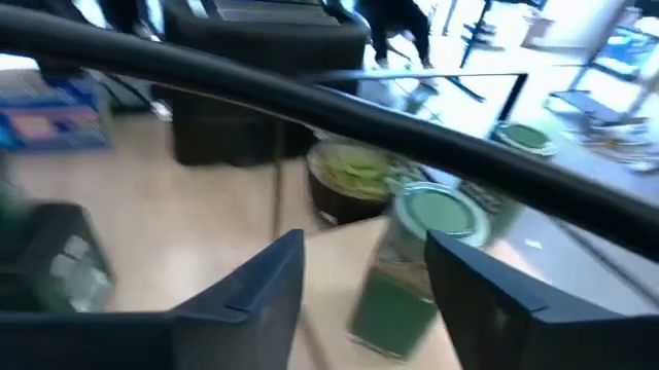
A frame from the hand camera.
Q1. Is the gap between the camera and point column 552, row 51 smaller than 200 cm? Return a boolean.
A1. False

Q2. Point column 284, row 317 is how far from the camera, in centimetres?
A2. 8.0 cm

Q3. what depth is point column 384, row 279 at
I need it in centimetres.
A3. 15.7 cm

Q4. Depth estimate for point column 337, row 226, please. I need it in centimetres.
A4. 34.8 cm

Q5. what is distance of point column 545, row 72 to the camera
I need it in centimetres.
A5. 330.2 cm

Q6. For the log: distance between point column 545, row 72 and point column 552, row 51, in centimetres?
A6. 47.7 cm

